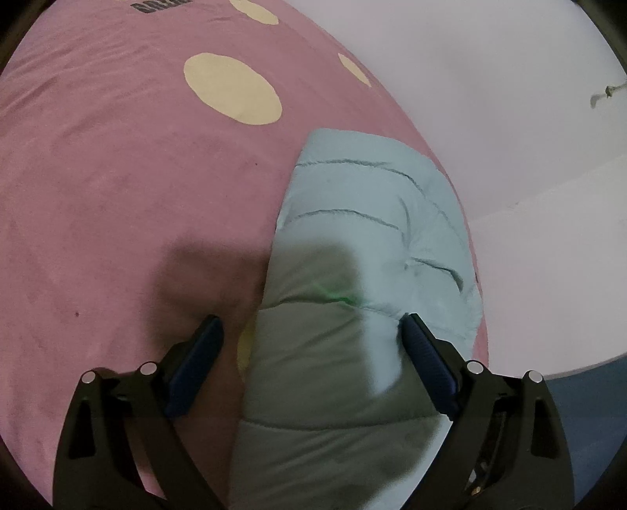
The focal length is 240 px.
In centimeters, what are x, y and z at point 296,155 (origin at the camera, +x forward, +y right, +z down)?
(20.3, -1.4, -8.9)

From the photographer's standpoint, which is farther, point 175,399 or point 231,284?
point 231,284

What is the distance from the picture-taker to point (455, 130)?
0.575 meters

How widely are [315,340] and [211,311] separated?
5.5 centimetres

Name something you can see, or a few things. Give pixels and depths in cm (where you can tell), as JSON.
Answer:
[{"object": "pale blue-green quilted puffer jacket", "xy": [376, 243]}, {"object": "pale wall", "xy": [490, 79]}, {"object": "pink bedspread", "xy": [117, 188], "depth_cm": 9.4}]

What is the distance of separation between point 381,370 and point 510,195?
0.938m

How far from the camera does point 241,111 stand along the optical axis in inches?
6.83

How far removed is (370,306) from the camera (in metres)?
0.111

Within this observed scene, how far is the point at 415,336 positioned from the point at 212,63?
27.2 centimetres

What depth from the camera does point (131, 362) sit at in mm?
78

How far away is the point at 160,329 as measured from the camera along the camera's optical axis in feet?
0.305

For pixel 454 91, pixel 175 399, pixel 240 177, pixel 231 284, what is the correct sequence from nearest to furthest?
pixel 175 399, pixel 231 284, pixel 240 177, pixel 454 91

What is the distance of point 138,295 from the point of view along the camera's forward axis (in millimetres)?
90

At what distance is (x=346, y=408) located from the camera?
0.089 metres

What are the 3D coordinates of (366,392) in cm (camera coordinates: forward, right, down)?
(9.3, 2.4, 5.9)

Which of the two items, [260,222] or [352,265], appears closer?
[352,265]

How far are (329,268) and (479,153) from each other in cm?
78.8

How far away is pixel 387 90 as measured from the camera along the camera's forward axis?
55.8 centimetres
